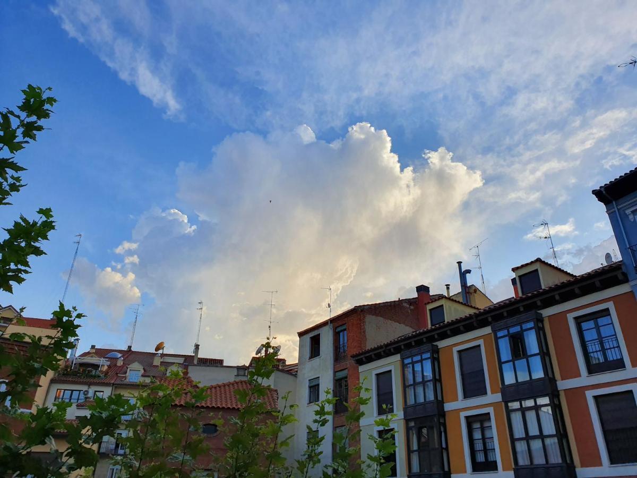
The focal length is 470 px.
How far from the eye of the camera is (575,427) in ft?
57.8

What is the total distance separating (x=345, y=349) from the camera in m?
31.8

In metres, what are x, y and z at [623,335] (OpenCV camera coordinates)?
(11.25, 3.57, 17.30)

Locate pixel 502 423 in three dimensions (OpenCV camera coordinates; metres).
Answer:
(7.80, 7.83, 19.89)

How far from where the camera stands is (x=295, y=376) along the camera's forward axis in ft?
124

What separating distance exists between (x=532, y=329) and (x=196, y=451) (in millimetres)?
19231

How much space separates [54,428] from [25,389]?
515 mm

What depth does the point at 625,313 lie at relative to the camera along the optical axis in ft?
57.3

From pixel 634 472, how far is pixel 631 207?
9.59 m

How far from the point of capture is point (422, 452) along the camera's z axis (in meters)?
22.5

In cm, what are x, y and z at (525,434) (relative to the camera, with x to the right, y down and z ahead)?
(826, 779, 1873)

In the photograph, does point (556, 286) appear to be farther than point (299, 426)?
No

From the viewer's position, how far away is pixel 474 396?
70.7ft

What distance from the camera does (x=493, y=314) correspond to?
21375 millimetres

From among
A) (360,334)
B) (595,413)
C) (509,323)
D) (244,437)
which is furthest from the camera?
(360,334)

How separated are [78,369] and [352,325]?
23.5 m

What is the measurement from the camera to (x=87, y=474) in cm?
522

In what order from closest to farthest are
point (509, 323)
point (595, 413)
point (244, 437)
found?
1. point (244, 437)
2. point (595, 413)
3. point (509, 323)

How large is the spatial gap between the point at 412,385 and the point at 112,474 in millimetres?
19642

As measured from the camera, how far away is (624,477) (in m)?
15.8

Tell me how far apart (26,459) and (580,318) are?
66.7 ft

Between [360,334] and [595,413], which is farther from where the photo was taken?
[360,334]

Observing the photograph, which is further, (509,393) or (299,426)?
(299,426)
